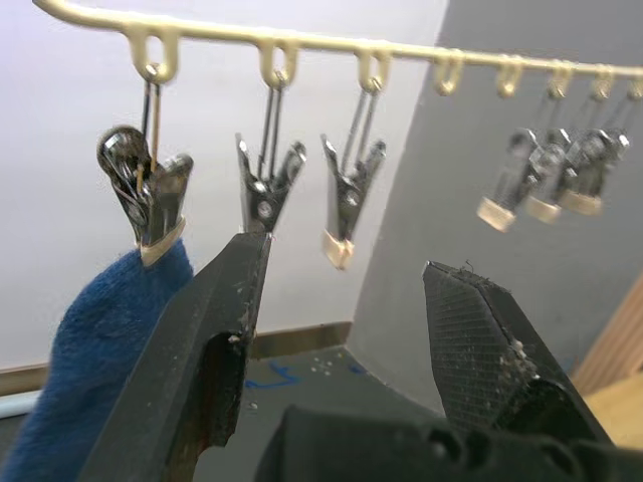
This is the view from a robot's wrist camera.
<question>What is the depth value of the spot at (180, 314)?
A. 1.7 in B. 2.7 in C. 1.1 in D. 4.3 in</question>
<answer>B</answer>
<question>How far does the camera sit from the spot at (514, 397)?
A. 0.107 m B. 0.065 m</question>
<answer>B</answer>
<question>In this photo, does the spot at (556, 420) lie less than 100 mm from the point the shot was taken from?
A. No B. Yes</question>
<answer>B</answer>
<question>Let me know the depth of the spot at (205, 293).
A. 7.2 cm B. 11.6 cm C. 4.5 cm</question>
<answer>A</answer>
